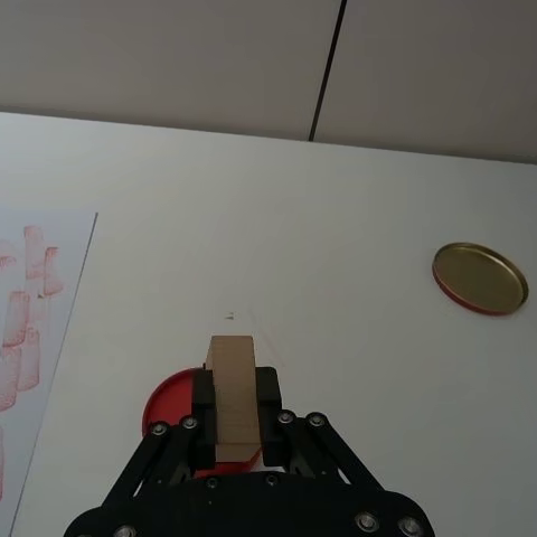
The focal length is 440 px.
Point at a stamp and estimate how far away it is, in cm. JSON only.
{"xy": [233, 395], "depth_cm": 16.0}
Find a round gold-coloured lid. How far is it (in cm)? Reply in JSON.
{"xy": [479, 278], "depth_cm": 32.2}
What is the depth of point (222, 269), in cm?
31.2
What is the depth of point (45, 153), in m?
0.38
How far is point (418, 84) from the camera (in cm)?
39.7
